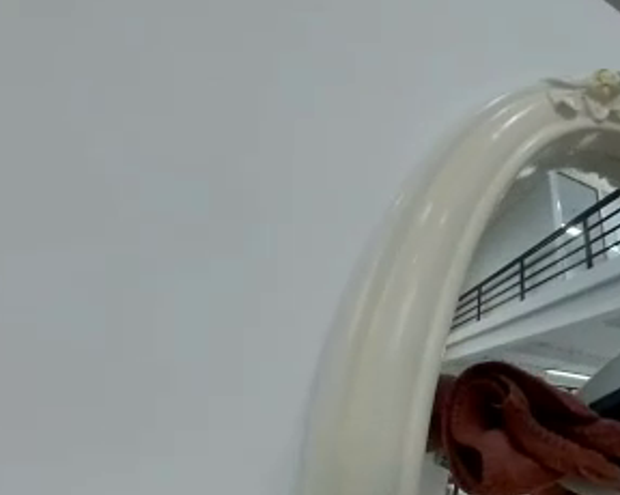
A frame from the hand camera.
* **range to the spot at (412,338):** 127 millimeters
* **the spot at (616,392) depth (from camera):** 88 millimeters
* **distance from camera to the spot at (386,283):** 139 millimeters
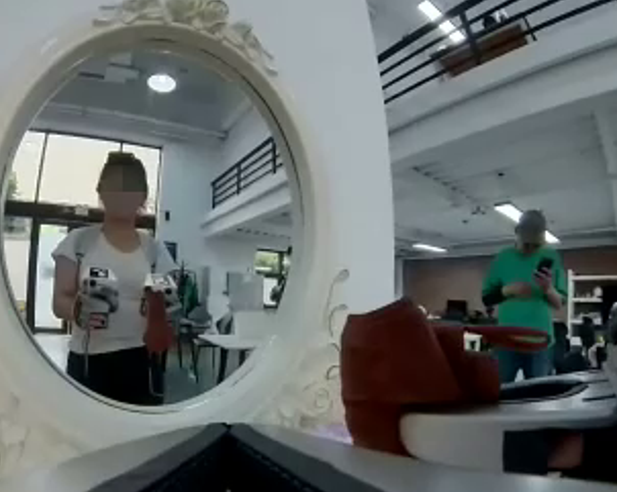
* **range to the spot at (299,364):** 468 millimeters
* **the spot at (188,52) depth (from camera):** 433 millimeters
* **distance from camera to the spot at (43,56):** 267 millimeters
